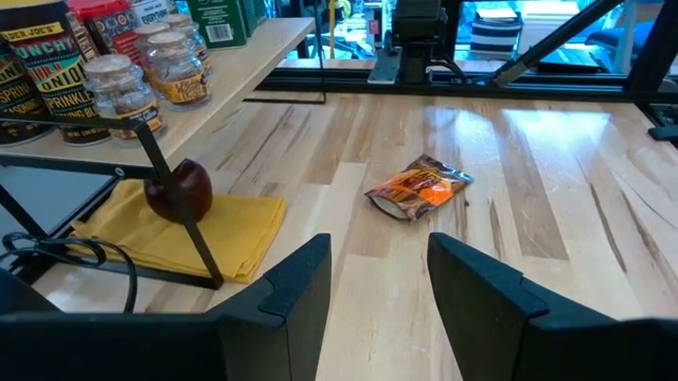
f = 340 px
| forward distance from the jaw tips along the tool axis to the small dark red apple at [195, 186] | 25.6 centimetres |
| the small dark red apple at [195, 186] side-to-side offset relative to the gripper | left by 17.1 centimetres |
